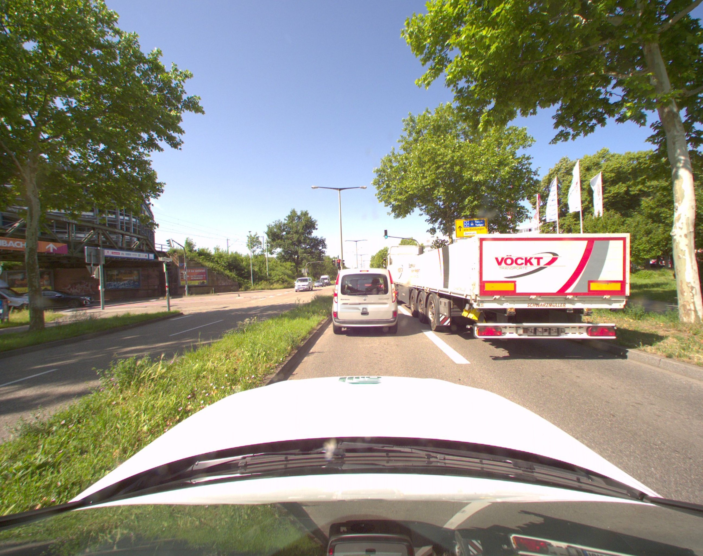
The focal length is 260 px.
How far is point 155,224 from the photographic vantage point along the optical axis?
1369 centimetres

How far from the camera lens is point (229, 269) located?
4581 cm

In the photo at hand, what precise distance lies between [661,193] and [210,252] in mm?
55961

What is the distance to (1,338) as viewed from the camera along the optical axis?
29.0ft

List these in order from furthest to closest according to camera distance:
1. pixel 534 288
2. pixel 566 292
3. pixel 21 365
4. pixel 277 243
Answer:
pixel 277 243 > pixel 21 365 > pixel 534 288 > pixel 566 292

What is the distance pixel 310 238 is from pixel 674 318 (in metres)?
72.5

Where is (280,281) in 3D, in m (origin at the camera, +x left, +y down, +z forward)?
(14.75, 1.01, 50.96)

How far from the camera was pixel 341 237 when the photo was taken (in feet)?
83.8

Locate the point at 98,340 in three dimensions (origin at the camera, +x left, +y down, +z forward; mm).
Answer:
(8373, 2045, 8526)

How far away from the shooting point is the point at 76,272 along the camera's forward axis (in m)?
33.8

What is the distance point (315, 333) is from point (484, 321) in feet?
13.0

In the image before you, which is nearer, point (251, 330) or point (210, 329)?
point (251, 330)

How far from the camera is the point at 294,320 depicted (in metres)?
7.61

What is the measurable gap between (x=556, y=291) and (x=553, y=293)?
0.05m

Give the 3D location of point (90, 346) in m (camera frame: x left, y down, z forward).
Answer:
(7.68, 2.01, 7.61)

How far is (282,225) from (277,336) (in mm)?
70982

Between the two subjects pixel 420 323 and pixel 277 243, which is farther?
pixel 277 243

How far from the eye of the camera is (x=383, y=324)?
22.1 feet

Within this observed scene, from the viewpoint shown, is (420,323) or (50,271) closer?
(420,323)

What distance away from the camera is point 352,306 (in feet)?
22.9

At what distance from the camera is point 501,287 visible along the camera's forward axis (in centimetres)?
440

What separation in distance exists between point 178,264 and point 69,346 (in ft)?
120

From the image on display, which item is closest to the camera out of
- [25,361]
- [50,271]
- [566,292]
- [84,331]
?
[566,292]
